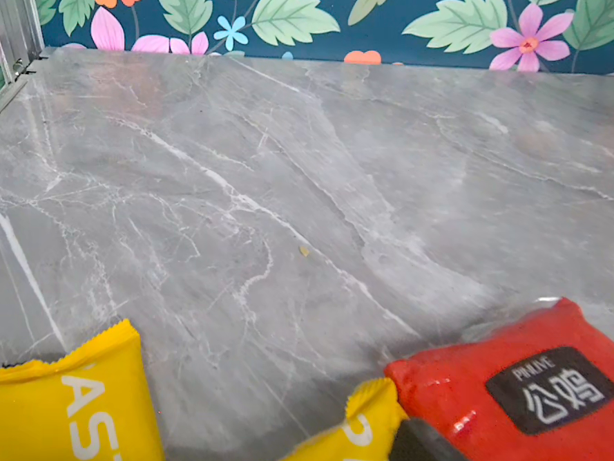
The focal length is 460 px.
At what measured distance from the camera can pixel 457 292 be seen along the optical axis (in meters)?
0.260

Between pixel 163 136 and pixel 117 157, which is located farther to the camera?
pixel 163 136

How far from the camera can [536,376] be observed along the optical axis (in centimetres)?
20.2

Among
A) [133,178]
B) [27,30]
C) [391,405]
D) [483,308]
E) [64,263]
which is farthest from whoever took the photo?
[27,30]

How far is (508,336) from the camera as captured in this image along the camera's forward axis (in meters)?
0.215

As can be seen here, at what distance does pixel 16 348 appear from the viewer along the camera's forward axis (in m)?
0.192

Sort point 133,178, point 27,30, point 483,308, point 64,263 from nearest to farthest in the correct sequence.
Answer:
point 64,263, point 483,308, point 133,178, point 27,30

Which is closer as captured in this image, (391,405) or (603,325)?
(391,405)

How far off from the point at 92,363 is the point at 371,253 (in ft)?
0.504

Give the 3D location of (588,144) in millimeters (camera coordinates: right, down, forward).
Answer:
(174, -56, 366)

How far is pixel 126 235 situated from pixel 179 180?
0.054 meters

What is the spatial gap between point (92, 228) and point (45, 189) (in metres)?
0.050

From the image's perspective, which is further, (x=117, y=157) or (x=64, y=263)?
(x=117, y=157)

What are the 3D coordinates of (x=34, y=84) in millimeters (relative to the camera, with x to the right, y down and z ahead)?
(-231, -117, 344)

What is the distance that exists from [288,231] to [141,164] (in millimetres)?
108

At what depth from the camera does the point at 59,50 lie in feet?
1.273

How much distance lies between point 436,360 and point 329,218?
99mm

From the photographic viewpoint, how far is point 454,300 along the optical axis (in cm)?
25.6

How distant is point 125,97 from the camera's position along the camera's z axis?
346 millimetres

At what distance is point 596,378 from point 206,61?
1.081 ft

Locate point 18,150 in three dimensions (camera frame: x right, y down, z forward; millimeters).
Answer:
(-203, -52, 285)

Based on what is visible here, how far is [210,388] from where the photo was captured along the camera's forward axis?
7.88 inches

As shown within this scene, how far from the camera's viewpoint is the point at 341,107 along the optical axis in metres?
0.367
